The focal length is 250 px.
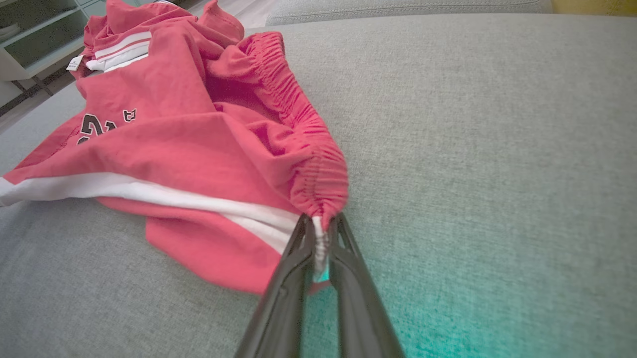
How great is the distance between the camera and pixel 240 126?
4.59 inches

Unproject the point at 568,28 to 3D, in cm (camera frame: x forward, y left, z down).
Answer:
(19.9, -21.8, -15.0)

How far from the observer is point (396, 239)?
112mm

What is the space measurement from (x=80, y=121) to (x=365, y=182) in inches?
10.21

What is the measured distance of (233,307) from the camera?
0.112 metres

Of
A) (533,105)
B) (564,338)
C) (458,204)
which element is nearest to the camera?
(564,338)

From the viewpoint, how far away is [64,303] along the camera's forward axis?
13.6cm

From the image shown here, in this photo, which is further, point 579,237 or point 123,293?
point 123,293

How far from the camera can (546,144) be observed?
124mm

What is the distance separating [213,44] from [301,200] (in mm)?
152

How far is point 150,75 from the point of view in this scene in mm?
162

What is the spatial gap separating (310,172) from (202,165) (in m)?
0.062

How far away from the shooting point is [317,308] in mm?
103

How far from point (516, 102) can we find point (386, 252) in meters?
0.126

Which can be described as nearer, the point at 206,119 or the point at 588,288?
the point at 588,288

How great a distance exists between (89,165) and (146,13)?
1.124 ft

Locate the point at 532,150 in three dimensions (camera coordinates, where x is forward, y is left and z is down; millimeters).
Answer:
(123, -110, -25)

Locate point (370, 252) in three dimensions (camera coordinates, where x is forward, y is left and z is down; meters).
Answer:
(0.111, -0.023, 0.024)

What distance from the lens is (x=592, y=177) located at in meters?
0.109

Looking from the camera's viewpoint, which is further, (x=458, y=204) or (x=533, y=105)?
(x=533, y=105)

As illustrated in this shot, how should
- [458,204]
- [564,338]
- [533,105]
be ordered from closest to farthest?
[564,338] < [458,204] < [533,105]

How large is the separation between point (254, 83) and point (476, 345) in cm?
17.7

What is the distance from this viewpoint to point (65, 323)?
0.130 m
